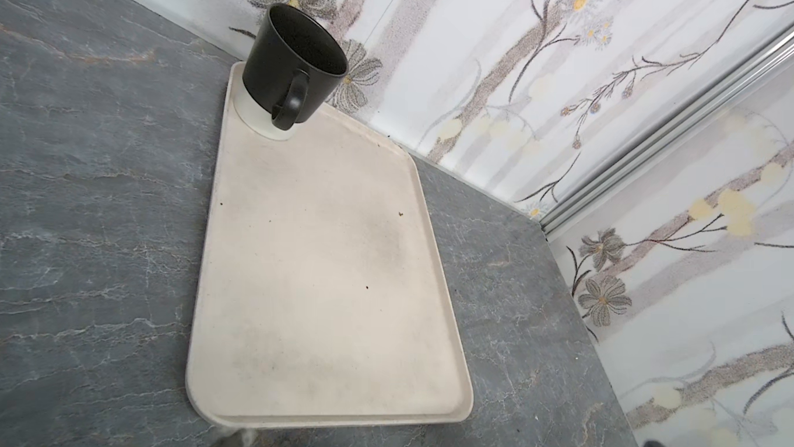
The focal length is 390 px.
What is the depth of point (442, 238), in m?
0.565
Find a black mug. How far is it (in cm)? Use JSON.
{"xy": [296, 65], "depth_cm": 35.7}
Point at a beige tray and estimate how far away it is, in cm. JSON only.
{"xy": [323, 337], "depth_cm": 33.6}
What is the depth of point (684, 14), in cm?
64.2
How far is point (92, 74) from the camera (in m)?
0.322
